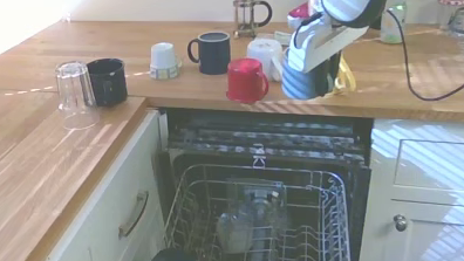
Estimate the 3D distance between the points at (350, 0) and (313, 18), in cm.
15.7
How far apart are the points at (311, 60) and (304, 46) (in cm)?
3.8
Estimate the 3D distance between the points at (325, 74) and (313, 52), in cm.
10.3
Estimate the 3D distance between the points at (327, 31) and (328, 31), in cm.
0.4
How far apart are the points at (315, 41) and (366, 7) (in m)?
0.171
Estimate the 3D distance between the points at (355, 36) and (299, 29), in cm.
16.2
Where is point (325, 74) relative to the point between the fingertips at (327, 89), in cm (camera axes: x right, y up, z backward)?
-1.7, 3.0, 3.8
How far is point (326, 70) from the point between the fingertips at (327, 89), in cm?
6.2
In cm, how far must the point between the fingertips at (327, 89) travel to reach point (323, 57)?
11.5
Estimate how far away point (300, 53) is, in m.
0.798
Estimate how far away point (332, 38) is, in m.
0.829
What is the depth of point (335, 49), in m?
0.849
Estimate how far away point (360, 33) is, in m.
0.881
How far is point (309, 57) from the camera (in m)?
0.806
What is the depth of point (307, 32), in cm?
79.1
